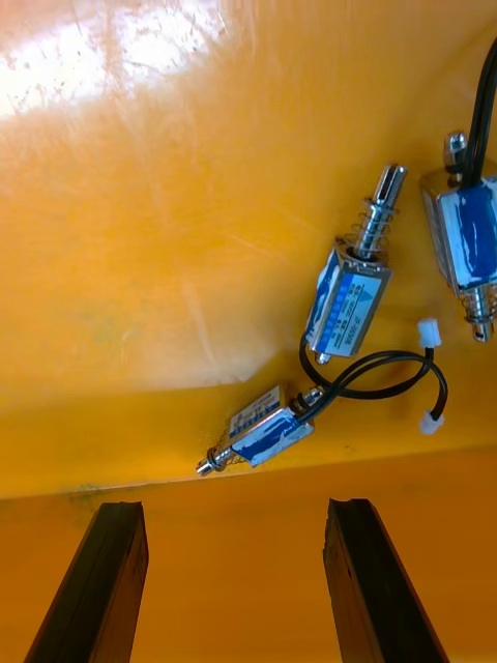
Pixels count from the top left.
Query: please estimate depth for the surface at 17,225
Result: 113 mm
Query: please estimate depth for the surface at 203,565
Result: 149 mm
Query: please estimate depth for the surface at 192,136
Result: 99 mm
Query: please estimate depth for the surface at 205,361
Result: 139 mm
